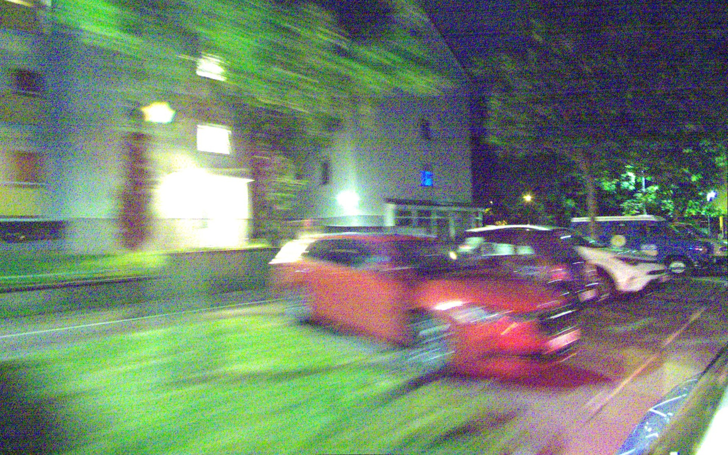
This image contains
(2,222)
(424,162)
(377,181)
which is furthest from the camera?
(424,162)

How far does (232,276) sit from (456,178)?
704 inches

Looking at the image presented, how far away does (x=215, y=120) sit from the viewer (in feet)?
12.2

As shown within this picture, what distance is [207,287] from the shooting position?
9.33 m

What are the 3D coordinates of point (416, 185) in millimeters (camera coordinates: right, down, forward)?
(3270, -2049, 21642)

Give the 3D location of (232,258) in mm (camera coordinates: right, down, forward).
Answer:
(-3284, 885, 9764)

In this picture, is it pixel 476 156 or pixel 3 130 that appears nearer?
pixel 3 130

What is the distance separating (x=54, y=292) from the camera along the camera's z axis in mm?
7402

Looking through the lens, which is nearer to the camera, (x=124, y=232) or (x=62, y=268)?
(x=62, y=268)

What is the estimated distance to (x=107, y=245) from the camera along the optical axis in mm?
11846

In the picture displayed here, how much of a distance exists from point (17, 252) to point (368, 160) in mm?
13879

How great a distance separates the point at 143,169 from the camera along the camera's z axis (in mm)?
11407

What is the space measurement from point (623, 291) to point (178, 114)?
26.4 feet

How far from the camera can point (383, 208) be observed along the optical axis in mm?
19894

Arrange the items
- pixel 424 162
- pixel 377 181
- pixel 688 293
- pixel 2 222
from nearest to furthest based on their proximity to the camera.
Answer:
pixel 688 293 → pixel 2 222 → pixel 377 181 → pixel 424 162

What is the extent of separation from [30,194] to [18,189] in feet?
1.04

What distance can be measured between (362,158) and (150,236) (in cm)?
1022

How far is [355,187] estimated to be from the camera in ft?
61.3

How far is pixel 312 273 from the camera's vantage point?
5806 mm

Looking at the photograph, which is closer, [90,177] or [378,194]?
[90,177]

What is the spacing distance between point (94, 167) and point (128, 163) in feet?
5.44

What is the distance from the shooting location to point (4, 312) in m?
6.92

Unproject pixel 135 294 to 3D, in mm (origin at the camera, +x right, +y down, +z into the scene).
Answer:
(-4926, 1521, 8304)
